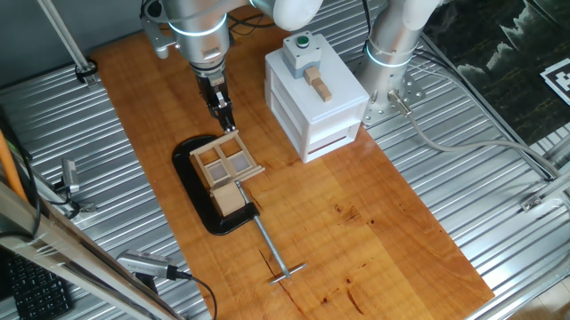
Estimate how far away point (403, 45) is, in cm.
101.9
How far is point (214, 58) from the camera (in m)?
0.743
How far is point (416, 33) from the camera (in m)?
0.995
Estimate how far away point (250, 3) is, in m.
0.673
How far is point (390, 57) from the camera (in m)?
1.056
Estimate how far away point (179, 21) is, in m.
0.662
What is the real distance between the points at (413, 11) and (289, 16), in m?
0.405
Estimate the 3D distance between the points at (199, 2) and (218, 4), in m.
0.041
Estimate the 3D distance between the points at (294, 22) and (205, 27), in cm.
14.8
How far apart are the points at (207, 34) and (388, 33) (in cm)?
49.5
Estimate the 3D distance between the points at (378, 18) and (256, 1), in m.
0.472
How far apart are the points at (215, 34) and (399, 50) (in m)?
0.528
